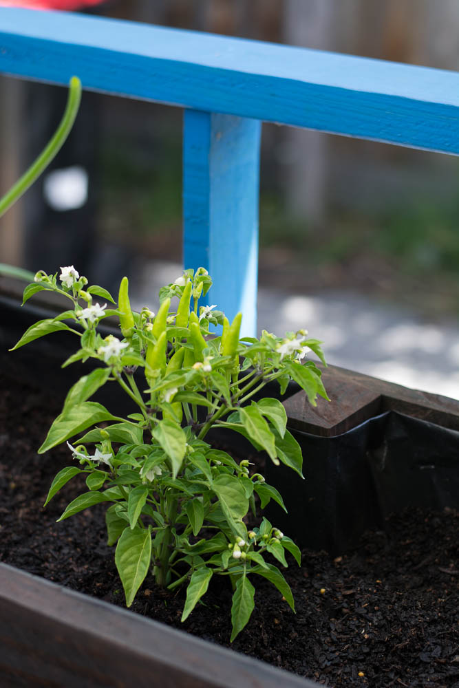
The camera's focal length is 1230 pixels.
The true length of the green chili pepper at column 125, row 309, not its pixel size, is five centimetres.
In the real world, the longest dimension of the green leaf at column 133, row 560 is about six centimetres.
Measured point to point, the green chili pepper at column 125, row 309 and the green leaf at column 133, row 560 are nineteen centimetres apart.
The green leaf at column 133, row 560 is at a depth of ninety centimetres.
